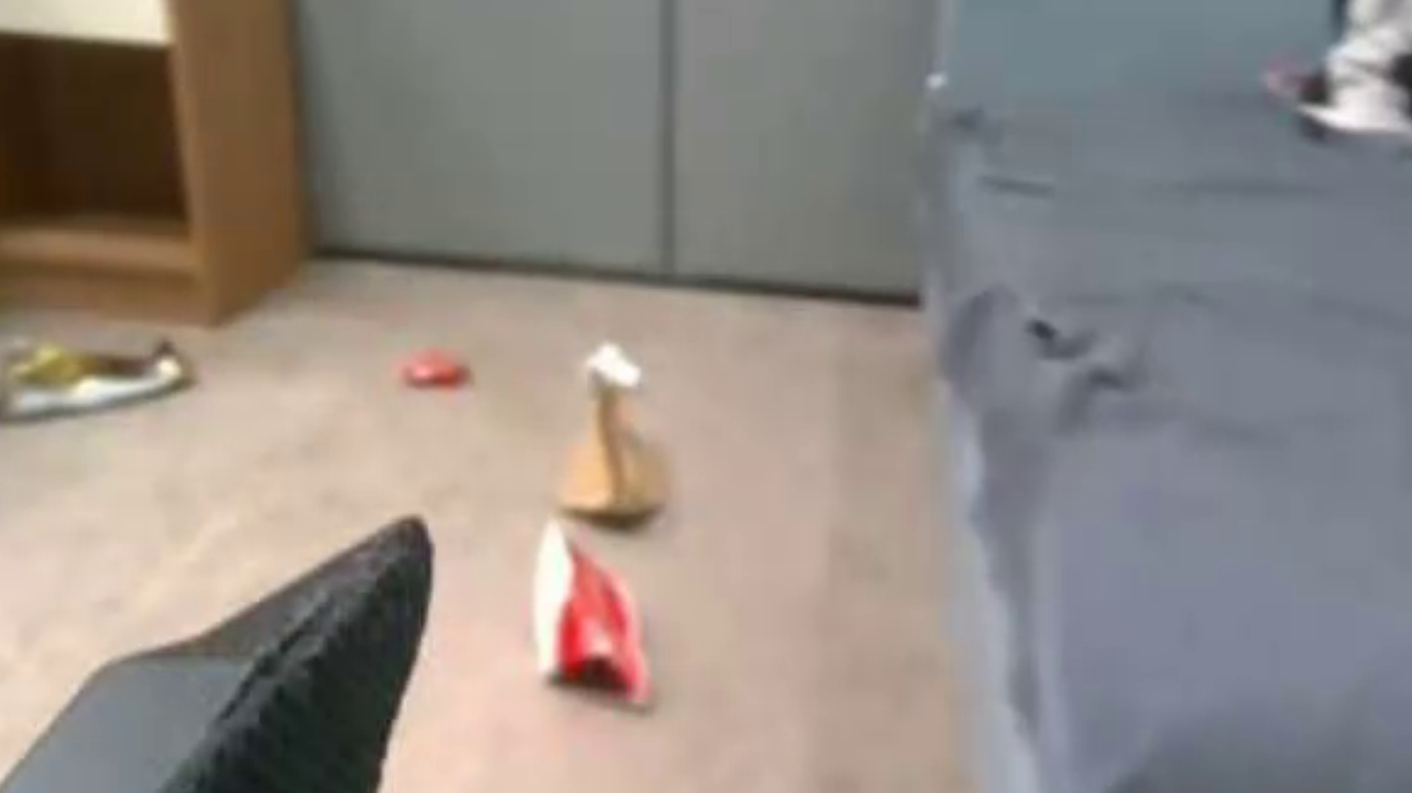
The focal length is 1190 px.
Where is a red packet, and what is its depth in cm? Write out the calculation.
Position in the image: (590, 625)
Endpoints: (534, 616), (639, 616)
Apparent size = 639 − 534 = 105 px
Actual size ≈ 8.2 cm
Distance = focal length × actual size / apparent size = 1190 × 8.2 / 105 = 92.9 cm
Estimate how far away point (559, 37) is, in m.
1.737
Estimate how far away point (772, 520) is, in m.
1.163
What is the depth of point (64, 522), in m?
1.106
